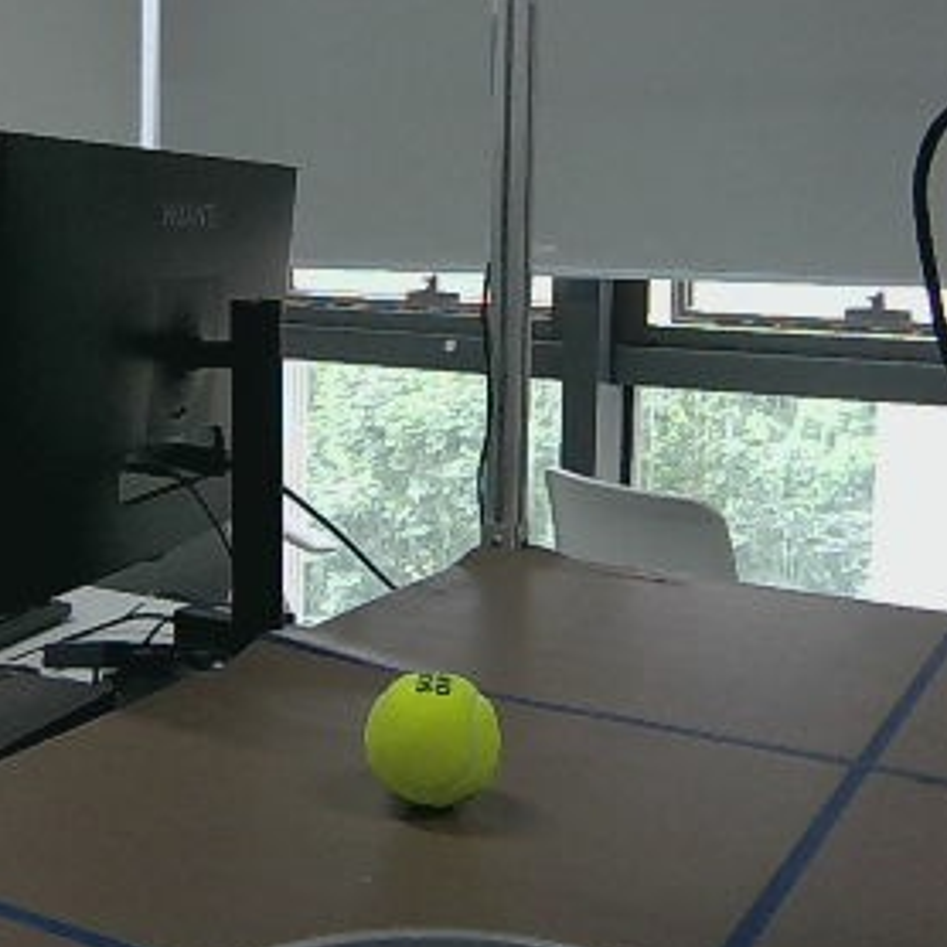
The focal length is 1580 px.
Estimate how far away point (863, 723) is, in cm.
94.9
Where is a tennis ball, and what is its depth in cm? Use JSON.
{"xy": [434, 727], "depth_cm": 78.4}
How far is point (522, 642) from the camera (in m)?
1.104
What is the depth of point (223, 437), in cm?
133.0
